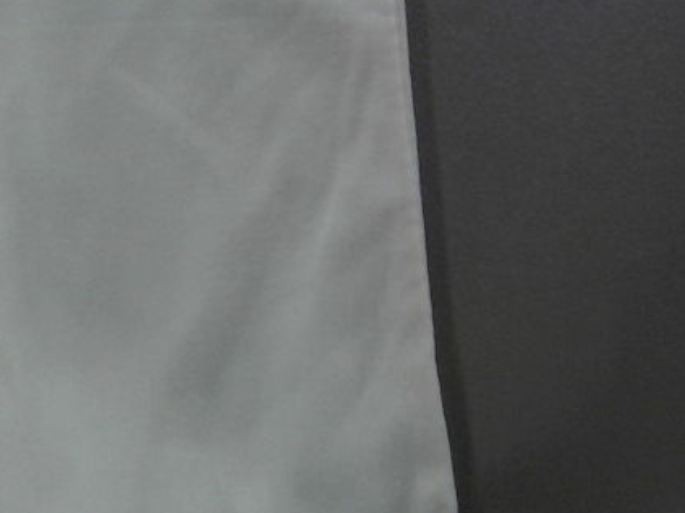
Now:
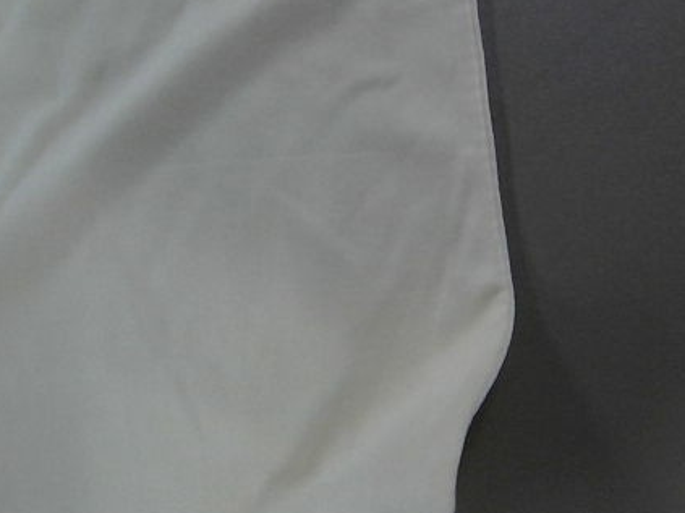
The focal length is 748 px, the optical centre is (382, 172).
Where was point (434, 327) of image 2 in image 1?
[320, 251]
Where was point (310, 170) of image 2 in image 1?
[160, 41]
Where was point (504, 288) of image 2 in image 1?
[411, 204]
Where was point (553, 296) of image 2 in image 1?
[474, 213]
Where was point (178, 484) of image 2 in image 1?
out of view
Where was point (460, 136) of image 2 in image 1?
[361, 0]
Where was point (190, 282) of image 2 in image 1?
out of view
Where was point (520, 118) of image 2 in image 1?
out of view
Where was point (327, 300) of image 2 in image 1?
[181, 213]
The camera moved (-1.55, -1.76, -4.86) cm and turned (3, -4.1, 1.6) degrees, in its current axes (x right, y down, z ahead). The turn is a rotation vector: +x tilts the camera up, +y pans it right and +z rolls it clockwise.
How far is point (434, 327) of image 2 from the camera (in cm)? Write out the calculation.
Same point in image 1: (320, 251)
Lens distortion: small
Corrected for the turn = (320, 251) rotated by (-3, 4.1, -1.6) degrees = (376, 292)
Disparity in x = 376 - 434 = -58 px
Pixels from centre = 376 - 382 = -6 px
Depth = (focal length * move right - pixels from centre * move ahead) / disparity = (748 * (-1.55) - (-6) * (-4.86)) / (-58) = (-1159.4 - 29.16) / (-58) = -1188.56 / (-58) = 20.5 cm
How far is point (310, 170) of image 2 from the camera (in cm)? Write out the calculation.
Same point in image 1: (160, 41)
Lens distortion: small
Corrected for the turn = (160, 41) rotated by (-3, 4.1, -1.6) degrees = (216, 88)
Disparity in x = 216 - 310 = -94 px
Pixels from centre = 216 - 382 = -166 px
Depth = (focal length * move right - pixels from centre * move ahead) / disparity = (748 * (-1.55) - (-166) * (-4.86)) / (-94) = (-1159.4 - 806.76) / (-94) = -1966.16 / (-94) = 20.9 cm
